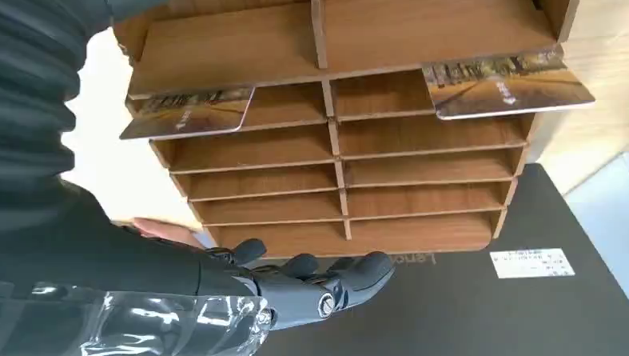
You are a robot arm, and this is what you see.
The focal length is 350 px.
The depth of the spot at <596, 166> exceeds that of the spot at <423, 176> by 22.5 cm.
In this photo, of the spot at <618, 144> and the spot at <337, 2>, the one closer to the camera is the spot at <337, 2>.
The camera's distance to the spot at <586, 119> is greater than its distance to the spot at <494, 194> by 12.3 cm.
The spot at <575, 117> appears at a camera distance of 32.8 cm.
The actual distance between the spot at <337, 2> and the spot at <586, 119> is close to 29.9 cm.
The real-world distance between the spot at <423, 176> and the spot at <618, 144> is approximately 32.0 cm.
